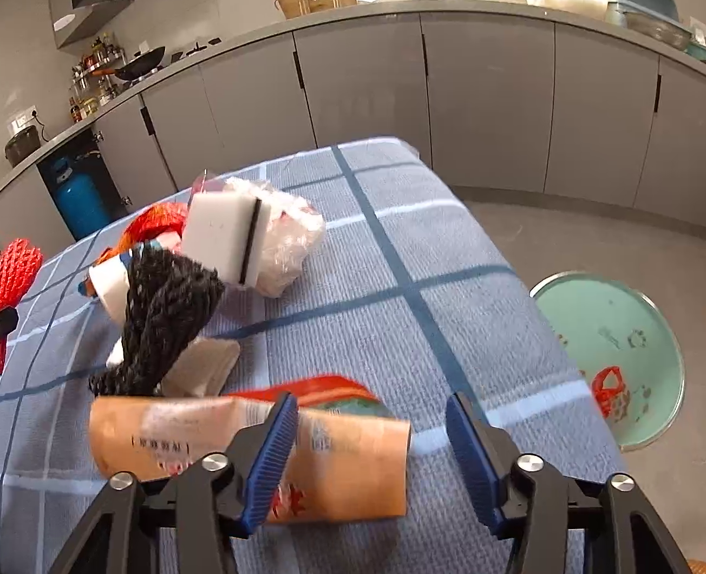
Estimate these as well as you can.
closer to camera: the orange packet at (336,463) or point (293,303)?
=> The orange packet at (336,463).
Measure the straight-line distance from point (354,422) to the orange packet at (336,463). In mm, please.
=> 18 mm.
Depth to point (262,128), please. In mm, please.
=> 1193 mm.
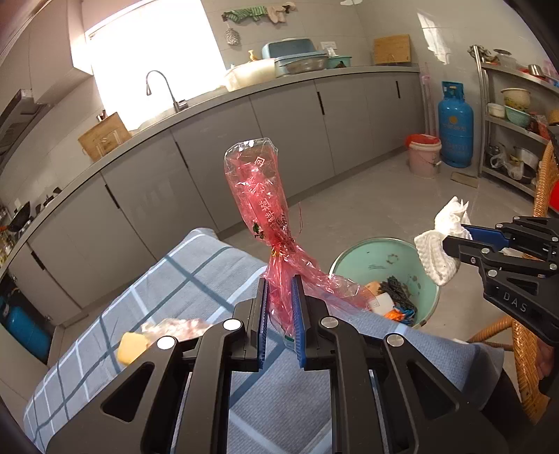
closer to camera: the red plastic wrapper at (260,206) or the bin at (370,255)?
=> The red plastic wrapper.
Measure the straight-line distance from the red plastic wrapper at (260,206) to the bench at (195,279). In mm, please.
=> 266 mm.
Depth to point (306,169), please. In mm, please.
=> 1279 mm.
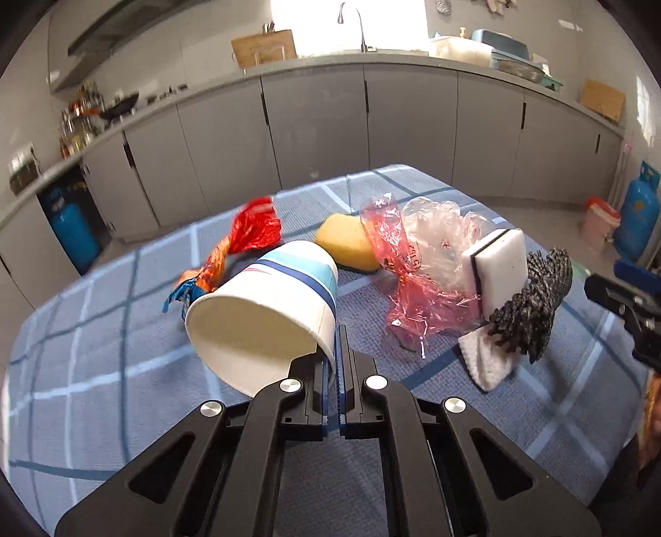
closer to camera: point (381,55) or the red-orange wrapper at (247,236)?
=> The red-orange wrapper at (247,236).
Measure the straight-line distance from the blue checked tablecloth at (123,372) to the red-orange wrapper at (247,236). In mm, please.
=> 199 mm.
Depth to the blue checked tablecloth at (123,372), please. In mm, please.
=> 177 mm.
